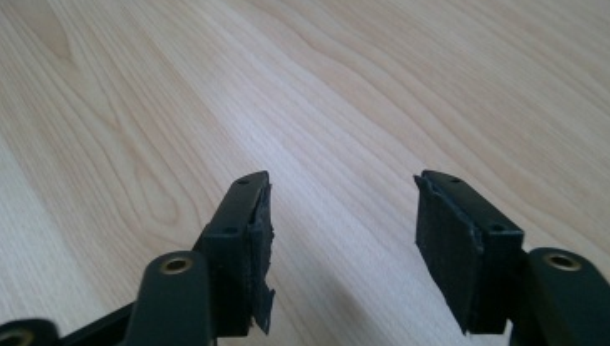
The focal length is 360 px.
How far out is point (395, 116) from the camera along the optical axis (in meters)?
0.183

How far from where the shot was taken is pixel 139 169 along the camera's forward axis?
153 millimetres

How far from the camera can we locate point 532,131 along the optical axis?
0.187m

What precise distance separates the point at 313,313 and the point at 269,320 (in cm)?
1.6

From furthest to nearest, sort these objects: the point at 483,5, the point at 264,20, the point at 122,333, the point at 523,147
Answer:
the point at 483,5
the point at 264,20
the point at 523,147
the point at 122,333

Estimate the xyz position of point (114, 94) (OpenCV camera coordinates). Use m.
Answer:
(-0.089, -0.037, 0.172)

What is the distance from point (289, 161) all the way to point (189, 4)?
0.121 metres

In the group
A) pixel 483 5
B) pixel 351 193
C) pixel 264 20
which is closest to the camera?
pixel 351 193

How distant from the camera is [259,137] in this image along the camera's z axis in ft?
0.548

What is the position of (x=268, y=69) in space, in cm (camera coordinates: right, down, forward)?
(-1.9, -5.4, 19.0)

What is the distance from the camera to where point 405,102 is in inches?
7.41

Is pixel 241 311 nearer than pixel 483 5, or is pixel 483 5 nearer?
pixel 241 311

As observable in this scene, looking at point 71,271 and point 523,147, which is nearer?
point 71,271

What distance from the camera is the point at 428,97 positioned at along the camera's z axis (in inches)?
7.55

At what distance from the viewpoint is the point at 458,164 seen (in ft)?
0.561

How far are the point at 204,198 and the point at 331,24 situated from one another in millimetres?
132

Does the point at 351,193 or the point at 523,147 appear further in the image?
the point at 523,147

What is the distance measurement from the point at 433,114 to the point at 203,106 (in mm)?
116

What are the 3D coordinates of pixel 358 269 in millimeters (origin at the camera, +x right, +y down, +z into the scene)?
(21, 38, 140)

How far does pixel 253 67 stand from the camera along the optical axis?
0.623 feet

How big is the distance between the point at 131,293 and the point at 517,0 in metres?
0.293

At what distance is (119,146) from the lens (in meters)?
0.158

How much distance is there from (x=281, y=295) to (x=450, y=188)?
0.075 meters
